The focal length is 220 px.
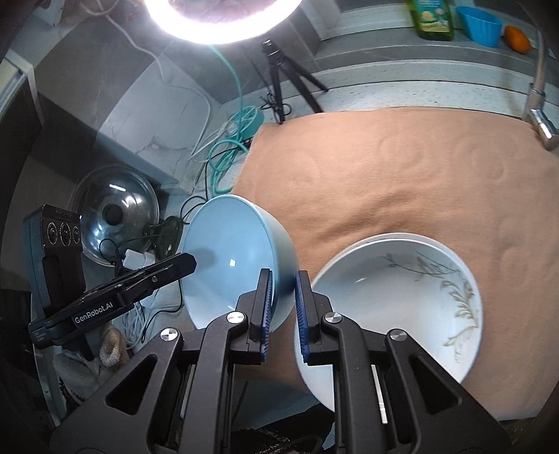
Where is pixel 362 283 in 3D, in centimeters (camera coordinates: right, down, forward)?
(8.3, 6.3, 20.2)

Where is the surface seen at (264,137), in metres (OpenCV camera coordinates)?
(-0.032, -0.171, 0.414)

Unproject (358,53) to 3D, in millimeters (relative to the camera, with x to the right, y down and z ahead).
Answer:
(162, -348, 323)

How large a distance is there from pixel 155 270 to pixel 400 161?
0.302 m

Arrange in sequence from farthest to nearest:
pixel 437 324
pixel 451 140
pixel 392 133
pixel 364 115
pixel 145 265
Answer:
pixel 145 265 → pixel 364 115 → pixel 392 133 → pixel 451 140 → pixel 437 324

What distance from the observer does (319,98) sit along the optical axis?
1.438 feet

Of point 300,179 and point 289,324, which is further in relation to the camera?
point 300,179

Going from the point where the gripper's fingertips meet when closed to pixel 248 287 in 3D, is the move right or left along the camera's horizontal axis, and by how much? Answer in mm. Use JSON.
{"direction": "left", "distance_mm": 25}

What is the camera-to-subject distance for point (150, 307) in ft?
1.569

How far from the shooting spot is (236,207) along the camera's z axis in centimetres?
15.2

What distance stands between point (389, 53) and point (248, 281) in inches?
18.61

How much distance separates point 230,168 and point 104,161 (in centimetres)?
41.3

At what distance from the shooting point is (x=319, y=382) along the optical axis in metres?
0.165

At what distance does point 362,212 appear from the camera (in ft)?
0.822

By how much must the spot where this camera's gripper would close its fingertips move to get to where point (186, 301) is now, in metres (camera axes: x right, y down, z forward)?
(-0.078, 0.029, 0.026)

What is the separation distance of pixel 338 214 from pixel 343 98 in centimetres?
29.5

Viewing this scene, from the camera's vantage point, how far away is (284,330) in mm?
250

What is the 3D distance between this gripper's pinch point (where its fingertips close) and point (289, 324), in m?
0.153

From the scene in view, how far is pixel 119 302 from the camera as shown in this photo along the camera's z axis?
104 millimetres

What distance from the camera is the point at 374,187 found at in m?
0.255

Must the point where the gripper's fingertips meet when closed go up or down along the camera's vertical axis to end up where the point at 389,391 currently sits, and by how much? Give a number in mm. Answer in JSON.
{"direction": "down", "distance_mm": 22}

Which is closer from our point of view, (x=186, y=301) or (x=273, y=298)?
(x=273, y=298)

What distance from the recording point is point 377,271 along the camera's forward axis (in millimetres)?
193

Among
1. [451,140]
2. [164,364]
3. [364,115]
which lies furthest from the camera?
[364,115]

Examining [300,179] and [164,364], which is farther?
[300,179]

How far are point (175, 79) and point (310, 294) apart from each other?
2.144 feet

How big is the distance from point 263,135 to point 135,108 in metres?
0.346
